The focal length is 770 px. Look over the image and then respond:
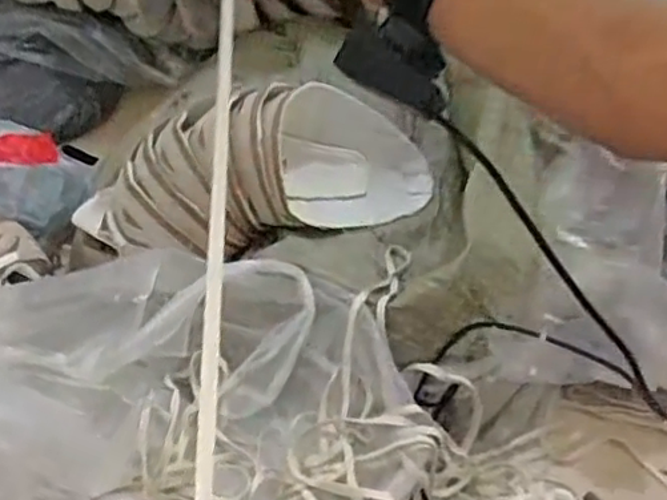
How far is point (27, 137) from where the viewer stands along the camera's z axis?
0.976m

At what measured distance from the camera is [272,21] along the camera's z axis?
1116 mm

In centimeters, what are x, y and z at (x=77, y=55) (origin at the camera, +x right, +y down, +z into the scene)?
(-37.6, -28.6, 109.0)

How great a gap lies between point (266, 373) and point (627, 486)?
0.369 meters

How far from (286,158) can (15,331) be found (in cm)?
38.1

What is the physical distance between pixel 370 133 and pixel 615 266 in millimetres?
307

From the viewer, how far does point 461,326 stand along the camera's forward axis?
2.655 feet

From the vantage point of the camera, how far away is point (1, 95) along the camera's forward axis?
3.361 ft

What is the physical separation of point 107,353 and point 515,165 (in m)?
0.476

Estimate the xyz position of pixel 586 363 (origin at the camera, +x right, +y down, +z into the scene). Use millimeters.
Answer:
(241, 111, 788)

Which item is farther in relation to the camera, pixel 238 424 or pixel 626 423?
pixel 626 423

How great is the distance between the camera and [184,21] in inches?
43.65

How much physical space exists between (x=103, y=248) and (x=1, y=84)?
341 millimetres

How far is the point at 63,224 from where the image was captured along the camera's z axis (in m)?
0.936

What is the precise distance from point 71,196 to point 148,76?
0.861ft

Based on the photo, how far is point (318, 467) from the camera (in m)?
0.728

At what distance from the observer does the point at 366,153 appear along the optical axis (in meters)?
0.944

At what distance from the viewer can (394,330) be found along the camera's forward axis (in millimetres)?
779

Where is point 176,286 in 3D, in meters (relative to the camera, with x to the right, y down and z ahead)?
(-0.163, 0.038, 0.774)
